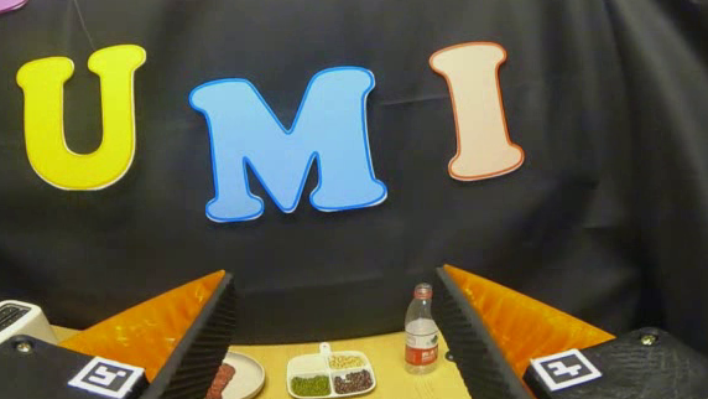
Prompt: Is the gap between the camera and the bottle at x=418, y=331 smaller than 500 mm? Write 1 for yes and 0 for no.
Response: 0

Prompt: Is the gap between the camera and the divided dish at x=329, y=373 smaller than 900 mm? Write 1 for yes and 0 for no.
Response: 1

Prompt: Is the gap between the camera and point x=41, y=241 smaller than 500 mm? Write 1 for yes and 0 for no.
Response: 0

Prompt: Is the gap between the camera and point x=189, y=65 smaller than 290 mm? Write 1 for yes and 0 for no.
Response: 0

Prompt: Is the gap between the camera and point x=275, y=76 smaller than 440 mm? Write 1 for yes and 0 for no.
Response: 0

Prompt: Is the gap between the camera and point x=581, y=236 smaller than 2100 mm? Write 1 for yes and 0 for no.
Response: 1

